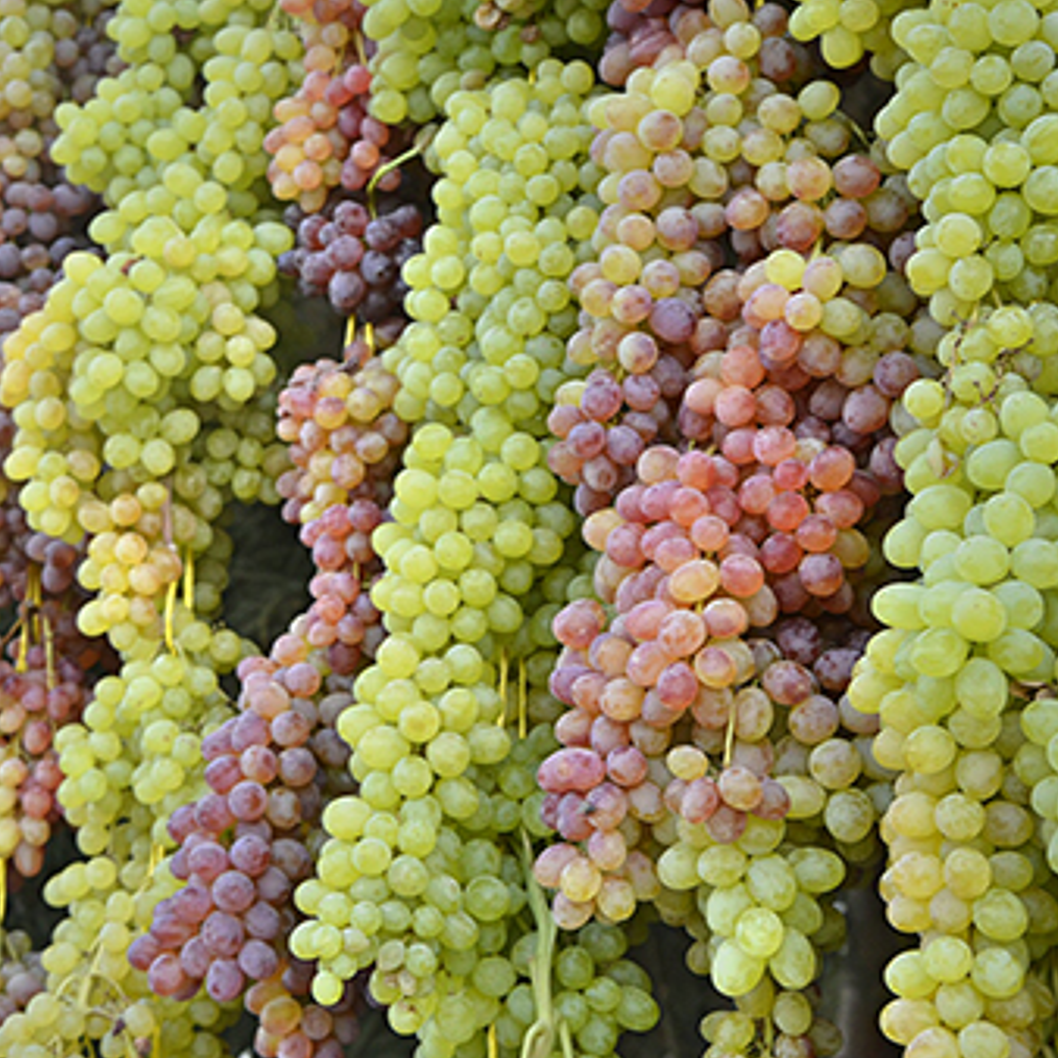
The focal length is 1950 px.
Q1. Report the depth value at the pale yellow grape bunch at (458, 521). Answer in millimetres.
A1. 669

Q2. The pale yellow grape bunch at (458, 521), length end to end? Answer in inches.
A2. 12.6

